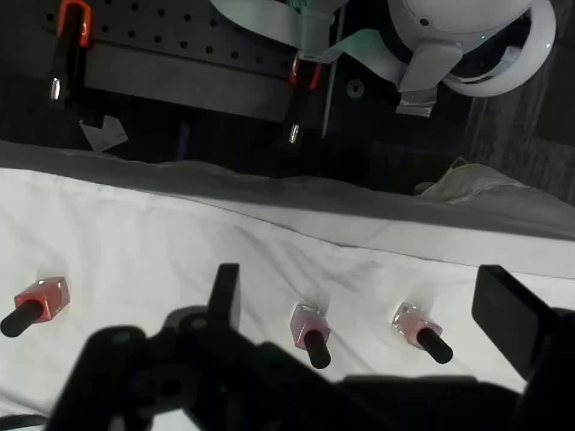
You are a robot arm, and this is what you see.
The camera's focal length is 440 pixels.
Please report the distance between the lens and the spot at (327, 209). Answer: Estimated at 0.430 meters.
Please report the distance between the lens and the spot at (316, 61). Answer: Estimated at 0.434 meters.
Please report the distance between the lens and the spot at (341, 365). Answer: Estimated at 0.450 meters.
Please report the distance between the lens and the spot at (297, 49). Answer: Estimated at 0.427 meters.
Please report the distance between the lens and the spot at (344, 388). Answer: Estimated at 0.090 meters.
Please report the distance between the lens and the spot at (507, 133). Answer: Estimated at 1.321 meters.
